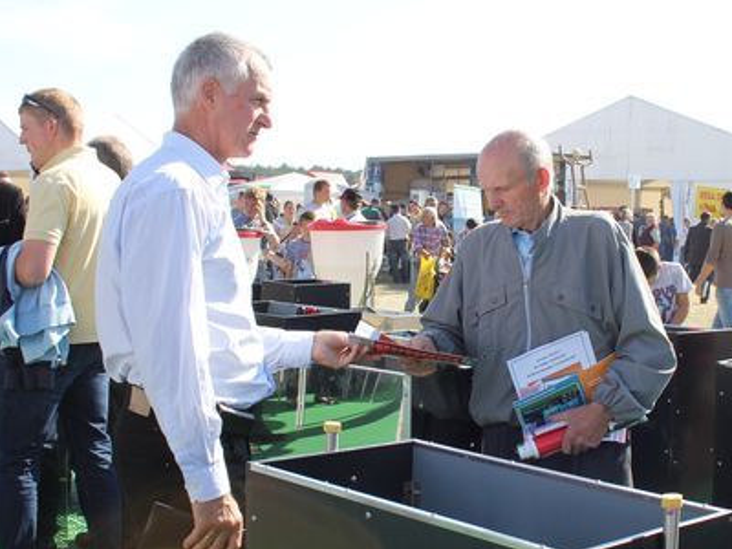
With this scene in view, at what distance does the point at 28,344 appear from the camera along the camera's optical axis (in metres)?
3.97

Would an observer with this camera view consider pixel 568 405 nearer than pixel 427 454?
No

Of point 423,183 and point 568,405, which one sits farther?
point 423,183

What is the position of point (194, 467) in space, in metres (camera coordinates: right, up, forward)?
(-0.39, -0.45, 2.46)

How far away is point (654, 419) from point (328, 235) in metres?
6.83

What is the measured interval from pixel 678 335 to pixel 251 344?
2.72 m

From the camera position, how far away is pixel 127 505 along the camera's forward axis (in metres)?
3.05

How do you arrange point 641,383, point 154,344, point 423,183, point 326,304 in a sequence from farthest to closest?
point 423,183
point 326,304
point 641,383
point 154,344

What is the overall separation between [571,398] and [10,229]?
10.8 feet

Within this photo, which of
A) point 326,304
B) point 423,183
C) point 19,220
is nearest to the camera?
point 19,220

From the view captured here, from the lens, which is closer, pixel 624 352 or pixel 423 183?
pixel 624 352

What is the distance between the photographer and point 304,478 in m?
2.17

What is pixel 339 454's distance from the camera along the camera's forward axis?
7.84 ft

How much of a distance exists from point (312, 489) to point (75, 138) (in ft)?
8.47

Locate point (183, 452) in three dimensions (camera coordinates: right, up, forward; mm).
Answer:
(-413, -412, 2460)

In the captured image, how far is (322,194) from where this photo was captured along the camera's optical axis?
1196 cm

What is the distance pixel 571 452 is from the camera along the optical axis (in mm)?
3187

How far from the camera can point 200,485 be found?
2.46 meters

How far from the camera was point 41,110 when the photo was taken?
4.21 metres

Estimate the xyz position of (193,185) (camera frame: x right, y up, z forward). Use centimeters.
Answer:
(-40, 21, 255)

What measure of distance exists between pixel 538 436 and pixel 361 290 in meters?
8.64

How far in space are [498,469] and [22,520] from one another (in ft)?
8.31

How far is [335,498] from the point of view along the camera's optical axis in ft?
6.80
